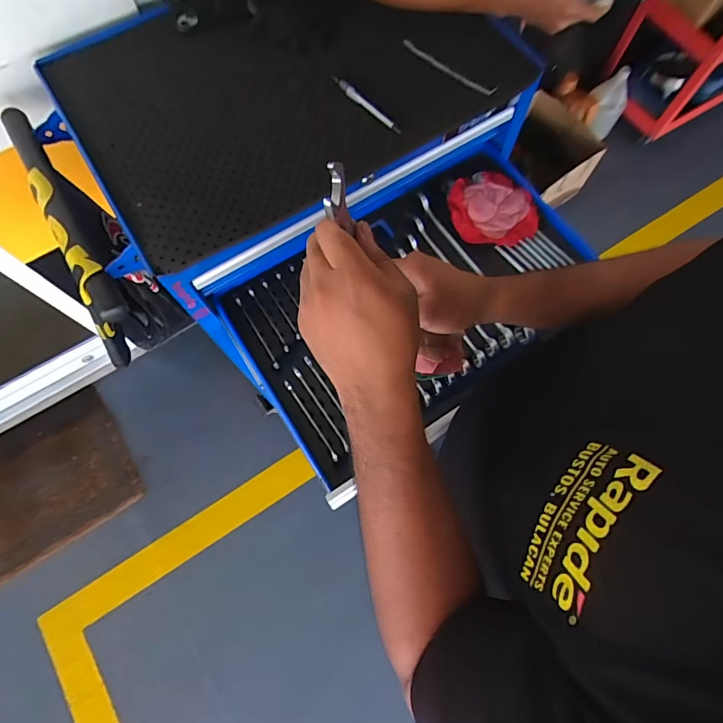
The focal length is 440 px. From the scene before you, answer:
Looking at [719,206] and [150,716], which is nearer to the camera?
[150,716]

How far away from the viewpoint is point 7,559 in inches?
54.27

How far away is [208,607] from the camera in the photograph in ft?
4.466

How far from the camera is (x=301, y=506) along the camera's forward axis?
143.1 centimetres

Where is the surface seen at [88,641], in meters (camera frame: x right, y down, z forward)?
(-0.818, 0.837, 1.306)

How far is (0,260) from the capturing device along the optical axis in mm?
986

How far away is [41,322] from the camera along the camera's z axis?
5.415ft

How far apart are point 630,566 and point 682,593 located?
0.82 inches

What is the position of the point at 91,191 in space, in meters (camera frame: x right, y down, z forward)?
(-0.454, -0.285, 0.733)

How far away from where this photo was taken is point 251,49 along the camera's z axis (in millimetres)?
718

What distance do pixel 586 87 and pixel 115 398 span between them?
243.5 centimetres

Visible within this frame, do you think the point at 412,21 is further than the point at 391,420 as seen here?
Yes

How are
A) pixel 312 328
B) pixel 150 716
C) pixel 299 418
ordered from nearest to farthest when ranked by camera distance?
pixel 312 328 < pixel 299 418 < pixel 150 716

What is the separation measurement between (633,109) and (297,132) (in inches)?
90.80

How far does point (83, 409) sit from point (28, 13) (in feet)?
3.830

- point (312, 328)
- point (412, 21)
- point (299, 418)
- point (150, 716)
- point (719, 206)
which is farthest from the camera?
point (719, 206)

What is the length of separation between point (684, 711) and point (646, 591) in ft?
0.134

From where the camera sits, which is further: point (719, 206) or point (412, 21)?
point (719, 206)

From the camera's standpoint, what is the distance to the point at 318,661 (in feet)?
4.500

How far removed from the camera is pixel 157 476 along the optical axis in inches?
58.07

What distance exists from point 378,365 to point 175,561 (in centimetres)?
136.4

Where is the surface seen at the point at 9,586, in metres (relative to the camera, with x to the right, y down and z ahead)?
(-1.089, 0.695, 1.351)

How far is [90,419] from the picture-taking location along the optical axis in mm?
1501
